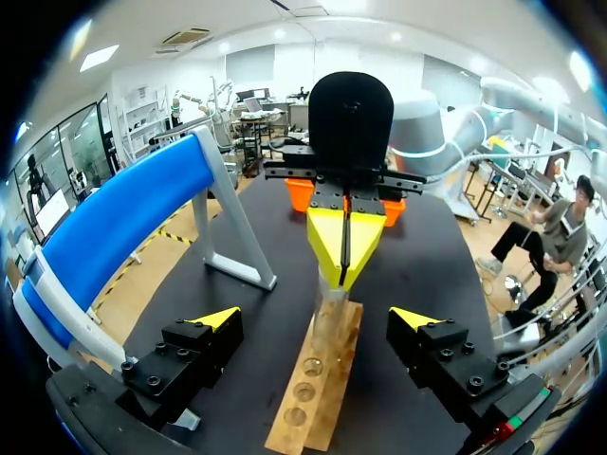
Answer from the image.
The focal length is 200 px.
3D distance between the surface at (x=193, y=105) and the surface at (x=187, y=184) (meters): 5.45
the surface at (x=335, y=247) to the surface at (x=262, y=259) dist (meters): 0.23
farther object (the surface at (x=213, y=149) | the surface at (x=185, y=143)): surface at (x=213, y=149)
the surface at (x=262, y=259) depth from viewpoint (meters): 0.31
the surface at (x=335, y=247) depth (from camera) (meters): 0.10
